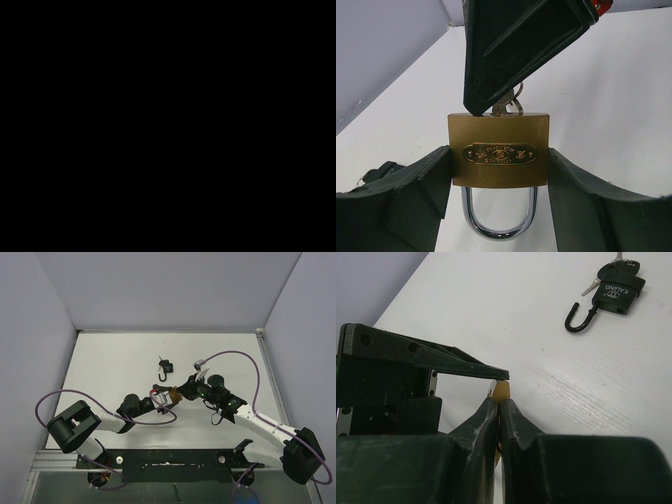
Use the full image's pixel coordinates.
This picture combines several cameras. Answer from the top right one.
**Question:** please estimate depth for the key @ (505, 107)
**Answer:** 138 mm.

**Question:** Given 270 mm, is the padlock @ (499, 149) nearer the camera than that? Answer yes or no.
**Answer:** Yes.

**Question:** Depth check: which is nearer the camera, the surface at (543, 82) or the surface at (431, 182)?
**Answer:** The surface at (431, 182).

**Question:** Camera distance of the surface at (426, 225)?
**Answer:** 96 mm.

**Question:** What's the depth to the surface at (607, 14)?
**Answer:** 502 mm.

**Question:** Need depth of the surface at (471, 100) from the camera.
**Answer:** 125 mm.

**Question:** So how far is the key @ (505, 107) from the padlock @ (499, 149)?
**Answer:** 28 mm.

